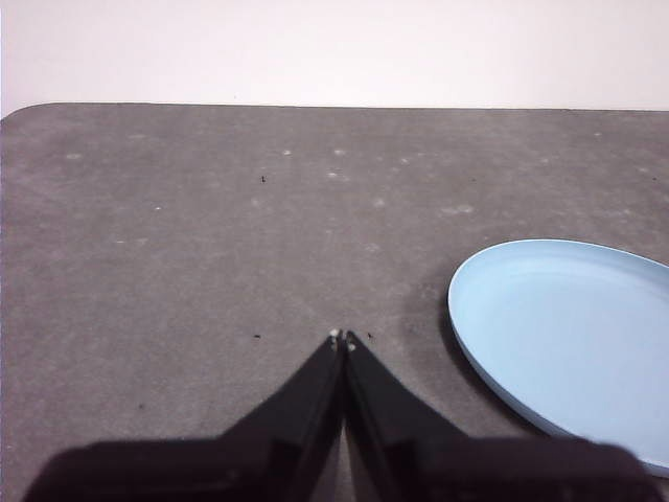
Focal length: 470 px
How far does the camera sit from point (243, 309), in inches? Approx. 12.8 in.
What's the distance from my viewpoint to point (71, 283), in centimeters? Approx. 33.6 cm.
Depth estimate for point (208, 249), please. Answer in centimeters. Approx. 38.4 cm.
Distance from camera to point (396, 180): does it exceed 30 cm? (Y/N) Y.
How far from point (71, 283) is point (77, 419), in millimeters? Approx. 124 mm.
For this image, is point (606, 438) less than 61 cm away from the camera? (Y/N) Y.
